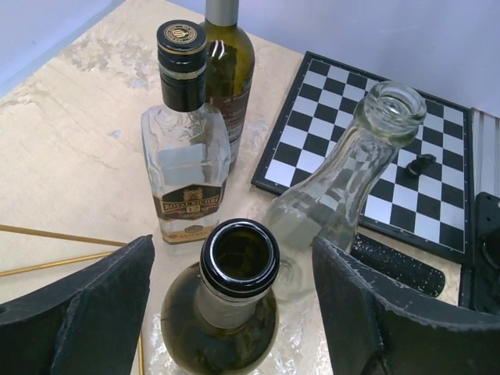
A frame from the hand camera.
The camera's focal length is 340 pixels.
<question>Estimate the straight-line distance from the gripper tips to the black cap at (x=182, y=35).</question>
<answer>12.5 cm</answer>
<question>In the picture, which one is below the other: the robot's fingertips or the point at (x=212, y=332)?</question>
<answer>the point at (x=212, y=332)</answer>
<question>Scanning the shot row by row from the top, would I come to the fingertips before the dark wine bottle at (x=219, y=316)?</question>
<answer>yes</answer>
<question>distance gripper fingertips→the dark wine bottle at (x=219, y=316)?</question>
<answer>3.4 cm</answer>
